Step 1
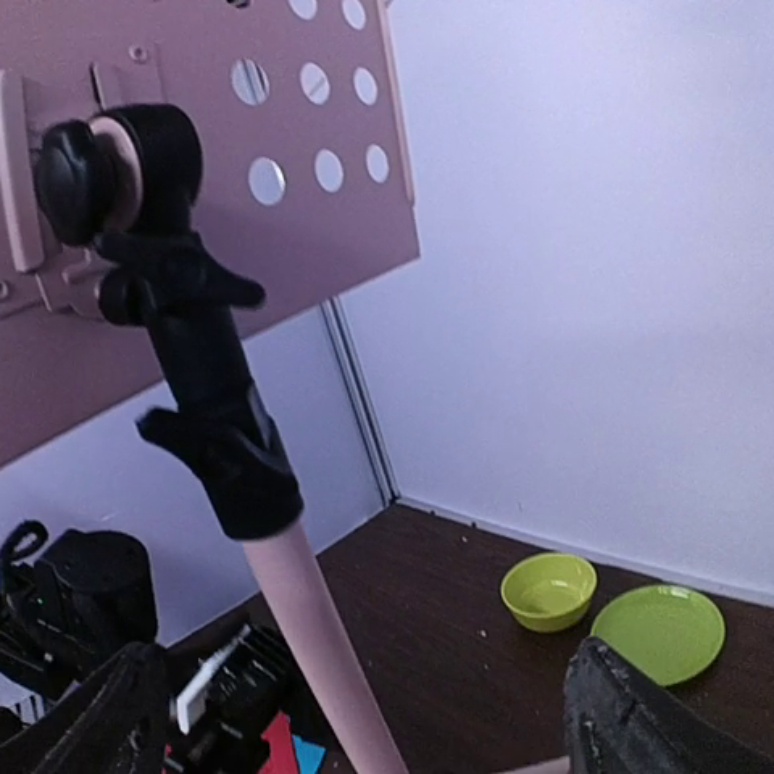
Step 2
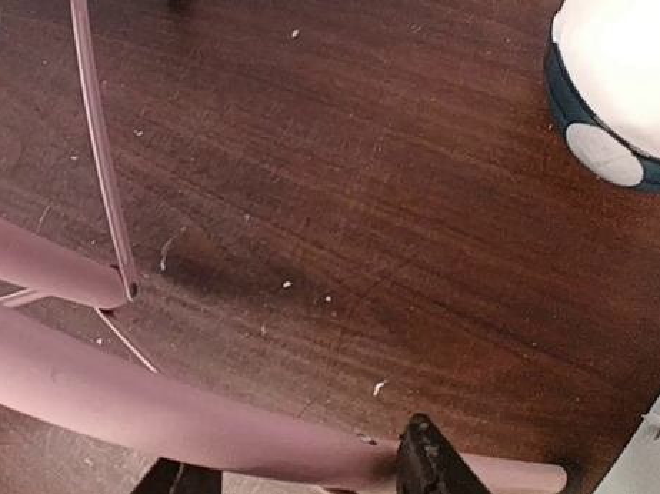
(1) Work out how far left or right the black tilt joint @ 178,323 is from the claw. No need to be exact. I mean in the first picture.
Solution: 46 millimeters left.
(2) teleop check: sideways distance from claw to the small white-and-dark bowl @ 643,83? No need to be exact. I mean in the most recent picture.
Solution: 185 millimeters right.
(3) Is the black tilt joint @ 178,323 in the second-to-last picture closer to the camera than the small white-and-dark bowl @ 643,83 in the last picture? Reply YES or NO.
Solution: YES.
